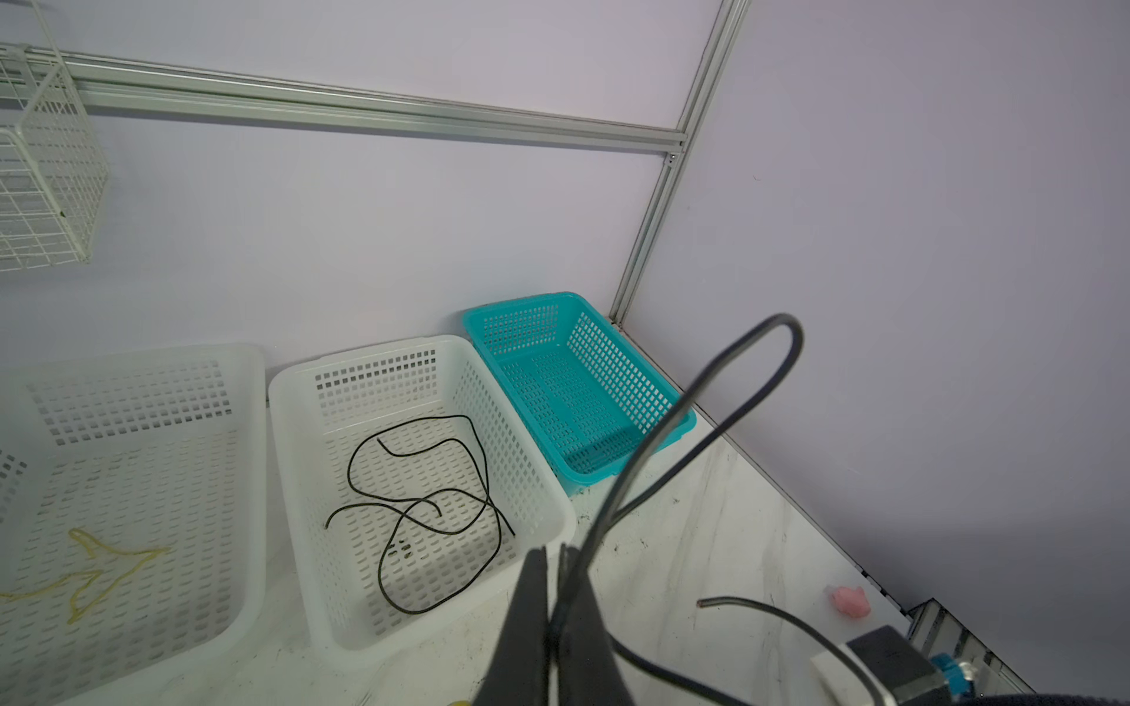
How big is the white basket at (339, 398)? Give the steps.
Physical span: about 35.1 cm
Opposite edges: (391, 343), (452, 620)
Span in the image = sqrt((452 - 391)^2 + (620 - 343)^2) = 284 px
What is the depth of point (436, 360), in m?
0.621
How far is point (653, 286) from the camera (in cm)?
91.2
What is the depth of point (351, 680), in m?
0.388
